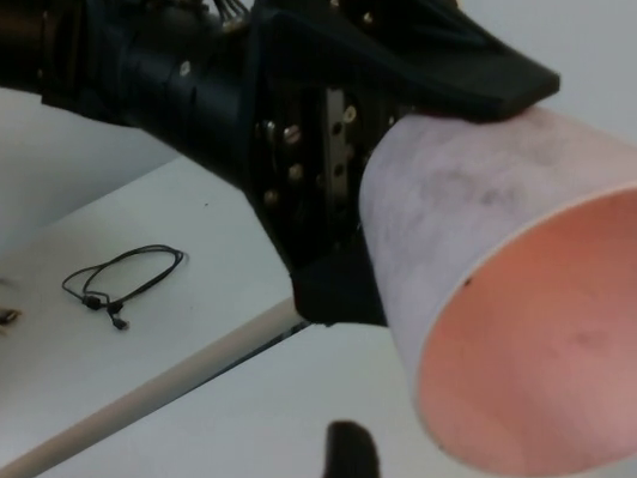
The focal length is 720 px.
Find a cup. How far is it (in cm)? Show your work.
Location: (446, 204)
Endpoints: (498, 123), (498, 473)
Size in pixels = 473 - 123 = 350 px
Real size ≈ 7.9 cm
Depth = focal length · real size / size in pixels = 720 · 7.9 / 350 = 16.3 cm
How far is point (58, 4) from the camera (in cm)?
30.4
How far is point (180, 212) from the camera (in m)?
0.96
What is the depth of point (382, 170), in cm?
18.0
